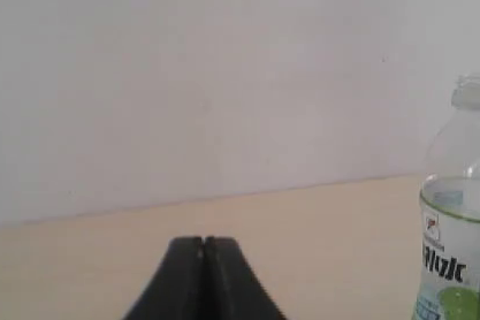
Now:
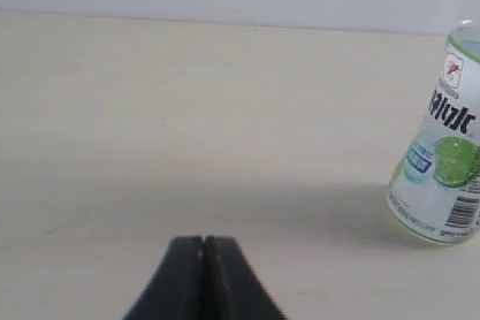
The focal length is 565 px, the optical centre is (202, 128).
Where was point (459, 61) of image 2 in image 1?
[434, 216]
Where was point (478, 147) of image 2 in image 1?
[478, 294]
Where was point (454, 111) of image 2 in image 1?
[444, 262]
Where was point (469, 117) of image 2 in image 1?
[459, 267]
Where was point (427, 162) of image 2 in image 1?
[436, 315]
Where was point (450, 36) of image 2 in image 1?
[421, 192]
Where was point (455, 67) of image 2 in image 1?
[432, 221]
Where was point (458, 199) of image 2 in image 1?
out of view
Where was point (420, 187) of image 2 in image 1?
out of view
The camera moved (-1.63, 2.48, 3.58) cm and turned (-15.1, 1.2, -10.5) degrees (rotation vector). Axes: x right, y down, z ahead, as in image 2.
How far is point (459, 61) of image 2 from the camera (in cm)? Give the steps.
Same point in image 1: (434, 216)
Lens distortion: small
Without the rotation = (434, 216) rotated by (15.1, -1.2, 10.5) degrees = (411, 106)
Parallax in x = 411 − 459 = -48 px
Pixels from centre = 411 − 202 = 209 px
Depth = (focal length × move right − pixels from centre × move ahead) ÷ parallax = (565 × (-1.63) − 209 × 3.58) ÷ (-48) = (-920.95 − 748.22) ÷ (-48) = -1669.17 ÷ (-48) = 34.8 cm
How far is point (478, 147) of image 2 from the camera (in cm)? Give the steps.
Same point in image 1: (478, 294)
Lens distortion: small
Without the rotation = (478, 294) rotated by (15.1, -1.2, 10.5) degrees = (431, 184)
Parallax in x = 431 − 478 = -47 px
Pixels from centre = 431 − 202 = 229 px
Depth = (focal length × move right − pixels from centre × move ahead) ÷ parallax = (565 × (-1.63) − 229 × 3.58) ÷ (-47) = (-920.95 − 819.82) ÷ (-47) = -1740.77 ÷ (-47) = 37.0 cm
